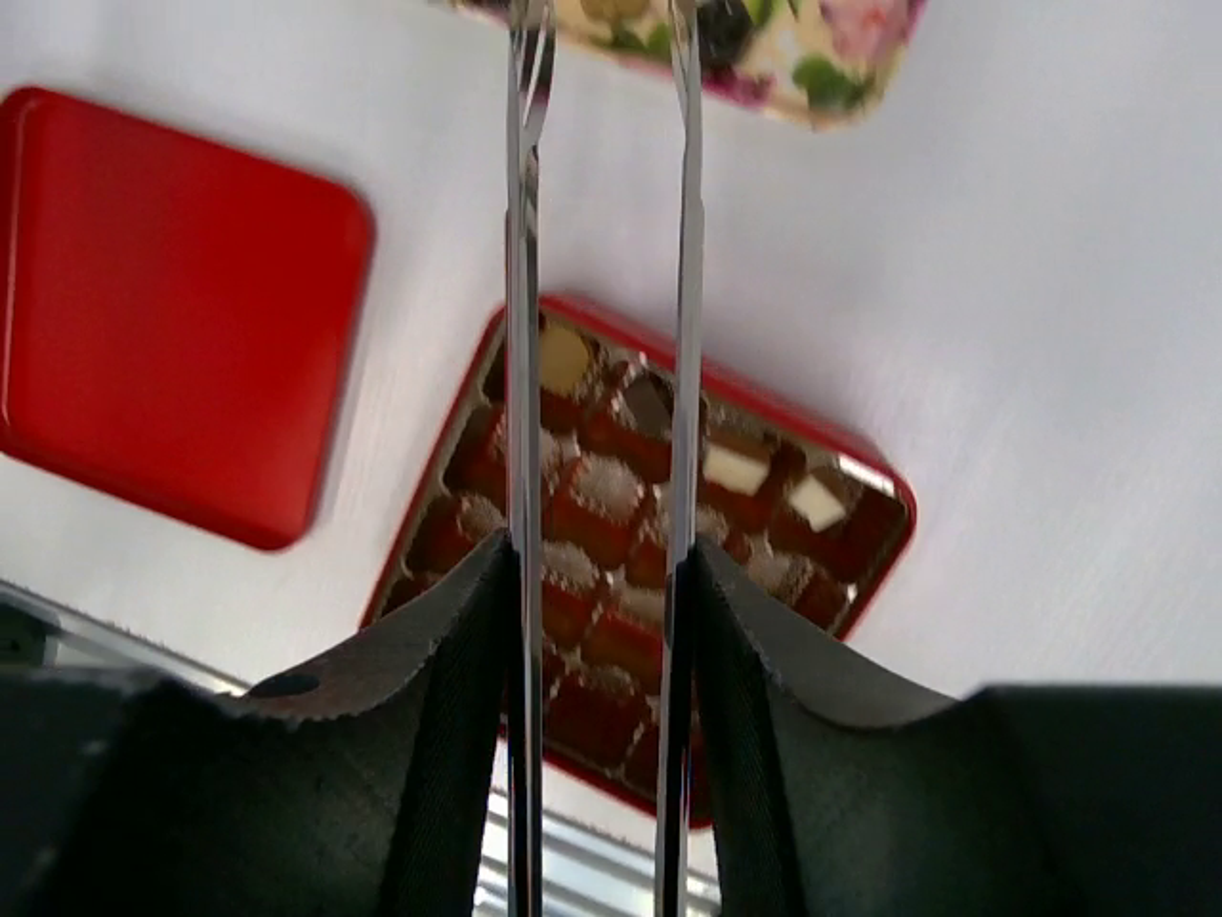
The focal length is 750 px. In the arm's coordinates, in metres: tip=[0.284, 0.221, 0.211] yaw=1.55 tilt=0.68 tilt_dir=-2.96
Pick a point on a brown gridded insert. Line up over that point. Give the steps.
Brown gridded insert: at (812, 533)
Spot straight below the gripper: (670, 418)
Error right in the picture ≈ 0.060 m
Error up in the picture ≈ -0.046 m
Picture right, in the arm's axes = (cos(yaw), sin(yaw)) = (cos(1.55), sin(1.55)) = (0.021, 1.000)
Picture up, in the arm's axes = (-sin(yaw), cos(yaw)) = (-1.000, 0.021)
Move = error right · picture right + error up · picture up = 0.060 · (0.021, 1.000) + (-0.046) · (-1.000, 0.021) = (0.047, 0.059) m
Target = tip + move = (0.284, 0.221) + (0.047, 0.059) = (0.331, 0.280) m
Distance to move = √(0.047² + 0.059²) = 0.075 m
Lined up to begin with (within 0.02 m)? 0.075 ≥ 0.02, so no
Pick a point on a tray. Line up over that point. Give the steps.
Tray: at (184, 272)
Spot straight below the gripper: (670, 418)
Error right in the picture ≈ -0.237 m
Error up in the picture ≈ 0.060 m
Picture right, in the arm's axes = (cos(yaw), sin(yaw)) = (cos(1.55), sin(1.55)) = (0.021, 1.000)
Picture up, in the arm's axes = (-sin(yaw), cos(yaw)) = (-1.000, 0.021)
Move = error right · picture right + error up · picture up = -0.237 · (0.021, 1.000) + 0.060 · (-1.000, 0.021) = (-0.065, -0.236) m
Target = tip + move = (0.284, 0.221) + (-0.065, -0.236) = (0.219, -0.015) m
Distance to move = √((-0.065)² + (-0.236)²) = 0.245 m
Lined up to begin with (within 0.02 m)? 0.245 ≥ 0.02, so no
